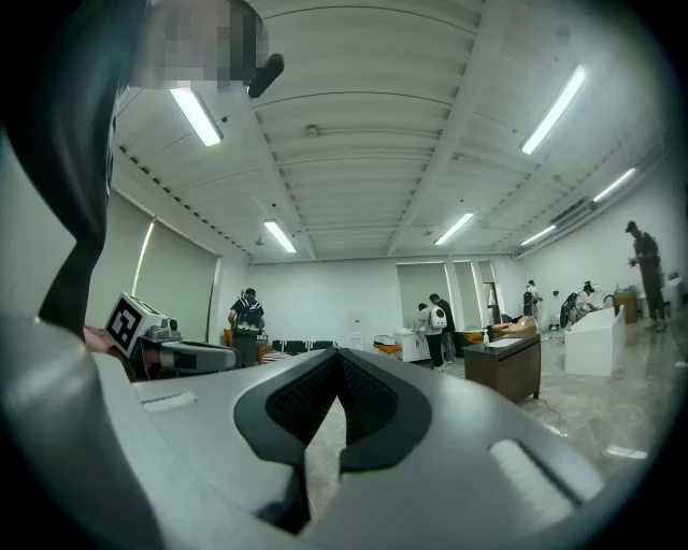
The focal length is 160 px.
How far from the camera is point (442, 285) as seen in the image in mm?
4058

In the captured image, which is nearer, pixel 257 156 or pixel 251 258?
pixel 257 156

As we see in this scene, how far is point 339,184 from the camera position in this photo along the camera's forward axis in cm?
203.8

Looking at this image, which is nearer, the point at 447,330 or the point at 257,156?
the point at 257,156

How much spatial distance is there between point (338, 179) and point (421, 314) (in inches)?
114.18

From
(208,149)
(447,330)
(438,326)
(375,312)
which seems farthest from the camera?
(375,312)

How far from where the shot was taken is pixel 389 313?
3798 mm

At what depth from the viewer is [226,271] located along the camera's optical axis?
3.28 metres

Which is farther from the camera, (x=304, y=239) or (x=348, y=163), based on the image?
(x=304, y=239)

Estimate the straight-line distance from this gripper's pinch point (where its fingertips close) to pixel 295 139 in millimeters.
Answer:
1938

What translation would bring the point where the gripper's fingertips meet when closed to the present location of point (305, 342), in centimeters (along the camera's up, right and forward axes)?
(-166.6, -83.4, 352.2)

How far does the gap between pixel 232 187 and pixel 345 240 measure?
2.43 meters

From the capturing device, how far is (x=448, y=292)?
398.4cm

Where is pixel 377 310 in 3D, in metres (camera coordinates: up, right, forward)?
(-0.997, 0.886, 3.818)

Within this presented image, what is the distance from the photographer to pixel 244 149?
54.35 inches

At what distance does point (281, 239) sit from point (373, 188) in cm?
170.5

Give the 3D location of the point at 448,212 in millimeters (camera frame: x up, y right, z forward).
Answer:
(1070, 1988, 2595)

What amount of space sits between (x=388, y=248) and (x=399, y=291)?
1123 mm

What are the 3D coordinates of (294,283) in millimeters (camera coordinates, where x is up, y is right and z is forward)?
(-338, -1215, 4079)

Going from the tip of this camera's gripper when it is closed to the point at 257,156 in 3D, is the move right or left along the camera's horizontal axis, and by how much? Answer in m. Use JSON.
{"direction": "left", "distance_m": 0.848}

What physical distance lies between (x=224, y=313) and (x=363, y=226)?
3549mm

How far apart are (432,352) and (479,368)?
69.02 inches

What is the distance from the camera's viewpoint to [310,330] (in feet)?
12.24

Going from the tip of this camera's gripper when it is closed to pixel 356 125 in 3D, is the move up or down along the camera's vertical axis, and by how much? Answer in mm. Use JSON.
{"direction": "up", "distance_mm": 1455}

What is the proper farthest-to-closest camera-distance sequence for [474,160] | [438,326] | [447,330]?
[447,330], [438,326], [474,160]

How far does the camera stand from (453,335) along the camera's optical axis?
316.7 centimetres

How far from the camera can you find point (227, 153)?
136.2 centimetres
